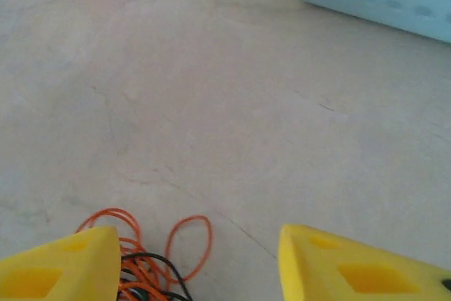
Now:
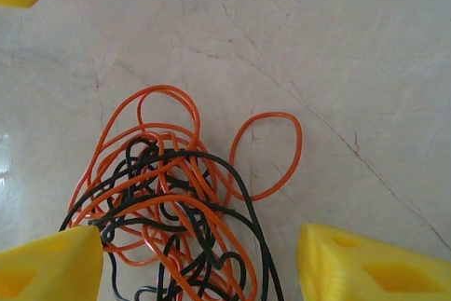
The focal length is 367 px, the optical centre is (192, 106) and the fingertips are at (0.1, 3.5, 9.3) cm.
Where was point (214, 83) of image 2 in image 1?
[146, 202]
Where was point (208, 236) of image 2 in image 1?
out of view
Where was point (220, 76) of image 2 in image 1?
[150, 197]
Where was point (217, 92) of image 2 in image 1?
[150, 209]
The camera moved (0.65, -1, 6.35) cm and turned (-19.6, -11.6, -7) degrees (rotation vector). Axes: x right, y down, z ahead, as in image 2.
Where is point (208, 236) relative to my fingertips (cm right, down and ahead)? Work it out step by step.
Match in image 1: out of view, so can't triangulate
Estimated depth ~ 13.1 cm
Right of the camera = (x - centre x) * depth / focal length = (208 - 192) * 13.1 / 367 = 0.6 cm
Down from the camera = (y - centre y) * depth / focal length = (236 - 106) * 13.1 / 367 = 4.6 cm
From the fingertips = (right, down, depth) - fingertips = (0.6, 4.6, 13.1) - (0.1, 3.5, 9.3) = (0.5, 1.1, 3.8) cm
Between the fingers? no
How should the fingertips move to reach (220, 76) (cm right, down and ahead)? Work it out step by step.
Match in image 1: (150, 197)
Lens distortion: small
With the camera's turn undone = (150, 197) rotated by (19.6, 11.6, 7) degrees = (222, 68)
Disparity in y = 68 - 76 = -8 px, too small to triangulate
Estimated depth ~ 16.7 cm
Right of the camera = (x - centre x) * depth / focal length = (220 - 192) * 16.7 / 367 = 1.3 cm
Down from the camera = (y - centre y) * depth / focal length = (76 - 106) * 16.7 / 367 = -1.4 cm
From the fingertips = (right, down, depth) - fingertips = (1.3, -1.4, 16.7) - (0.1, 3.5, 9.3) = (1.2, -4.9, 7.4) cm
Between the fingers? no
